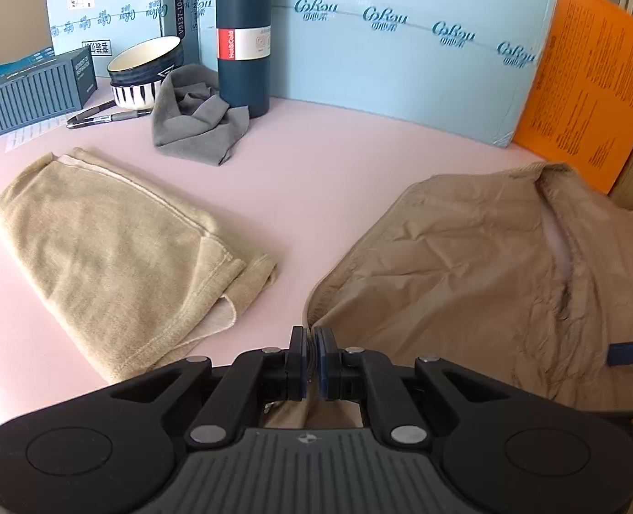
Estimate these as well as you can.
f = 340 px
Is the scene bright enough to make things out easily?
Yes, the scene is evenly and brightly lit, so things are easy to make out.

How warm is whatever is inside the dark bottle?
I can't tell that from a photo.

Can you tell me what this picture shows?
A black gripper reaches over a pink surface holding brown and beige fabric items, with boxes, a dark bottle, bowls, pens and a grey cloth behind them.

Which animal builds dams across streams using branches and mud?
Beavers build dams from branches and mud.

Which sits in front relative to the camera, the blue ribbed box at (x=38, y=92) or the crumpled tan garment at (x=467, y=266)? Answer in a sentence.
Of the blue ribbed box at (x=38, y=92) and the crumpled tan garment at (x=467, y=266), the lower depth value goes to the crumpled tan garment.

